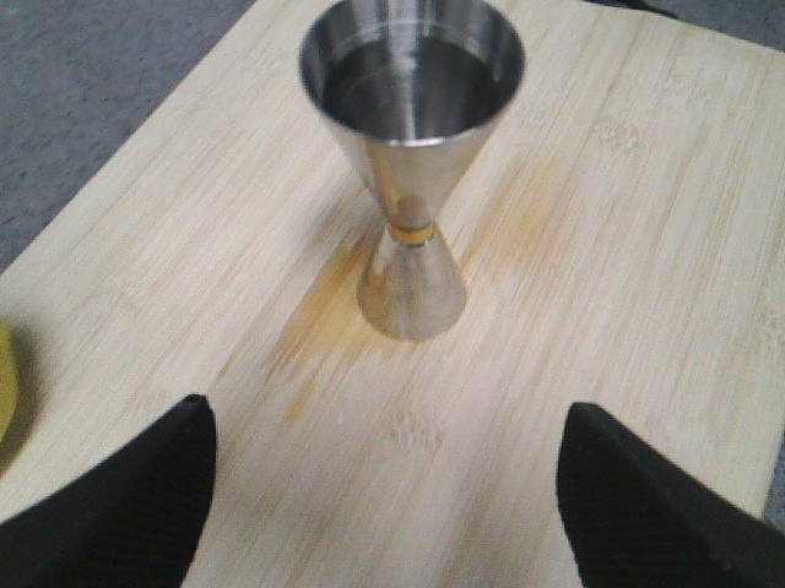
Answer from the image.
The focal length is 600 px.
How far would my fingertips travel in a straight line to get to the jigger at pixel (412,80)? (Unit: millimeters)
83 millimeters.
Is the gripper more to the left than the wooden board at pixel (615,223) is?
Yep.
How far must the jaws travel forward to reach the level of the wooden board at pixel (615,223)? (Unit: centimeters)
13.6 centimeters.
